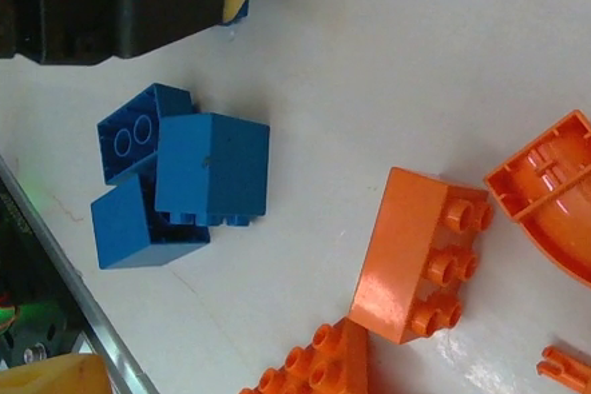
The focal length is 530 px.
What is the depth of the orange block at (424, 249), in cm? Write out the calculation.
Physical size ≈ 4.7 cm
Endpoints: (398, 342), (444, 181)
Size in the image = √((444 - 398)² + (342 - 181)²) = 167 px
Distance = focal length × physical size / size in the image = 530 × 4.7 / 167 = 14.9 cm
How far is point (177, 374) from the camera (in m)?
0.248
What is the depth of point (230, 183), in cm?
20.5
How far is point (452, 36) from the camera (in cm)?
17.8
